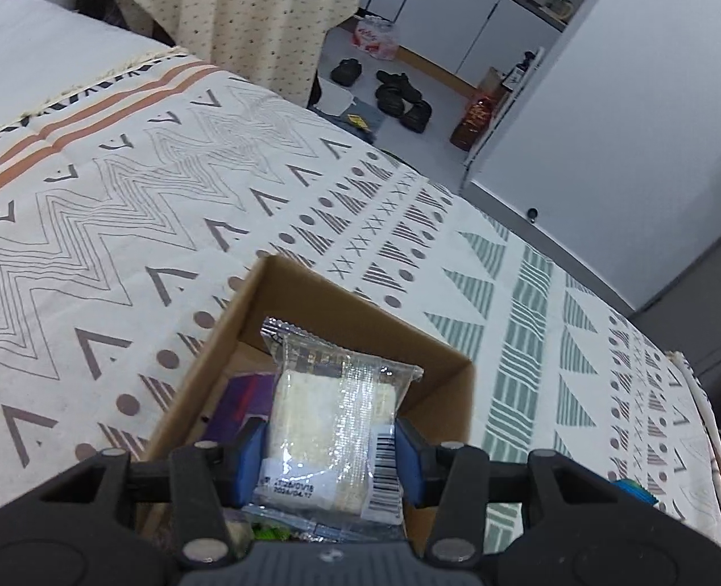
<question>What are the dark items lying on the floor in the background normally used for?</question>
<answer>Wearing on the feet</answer>
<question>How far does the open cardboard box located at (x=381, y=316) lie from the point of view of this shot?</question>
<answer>25.9 cm</answer>
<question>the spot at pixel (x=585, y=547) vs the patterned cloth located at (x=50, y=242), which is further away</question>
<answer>the patterned cloth located at (x=50, y=242)</answer>
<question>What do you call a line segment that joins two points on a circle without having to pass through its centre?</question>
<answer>It is called a chord.</answer>
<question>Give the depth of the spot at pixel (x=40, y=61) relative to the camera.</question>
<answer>44.2 cm</answer>
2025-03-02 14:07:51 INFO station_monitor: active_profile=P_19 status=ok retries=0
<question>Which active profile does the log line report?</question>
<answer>P_19</answer>
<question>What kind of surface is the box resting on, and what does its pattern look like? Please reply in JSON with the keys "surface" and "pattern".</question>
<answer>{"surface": "flat surface covered with a white cloth", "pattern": "geometric shapes such as triangles, dots and zigzags"}</answer>
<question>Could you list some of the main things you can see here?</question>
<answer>Cardboard box, clear-wrapped pack, gripper, patterned cloth, dark footwear</answer>
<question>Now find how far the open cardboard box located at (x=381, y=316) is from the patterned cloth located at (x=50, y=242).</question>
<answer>28.9 cm</answer>
